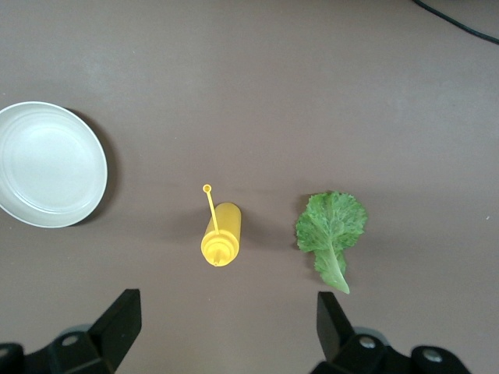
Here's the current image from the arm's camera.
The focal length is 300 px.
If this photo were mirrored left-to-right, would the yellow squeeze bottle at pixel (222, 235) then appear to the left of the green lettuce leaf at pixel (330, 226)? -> No
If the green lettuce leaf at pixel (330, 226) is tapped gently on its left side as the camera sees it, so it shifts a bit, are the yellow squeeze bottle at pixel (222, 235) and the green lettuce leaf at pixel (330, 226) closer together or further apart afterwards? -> Further apart
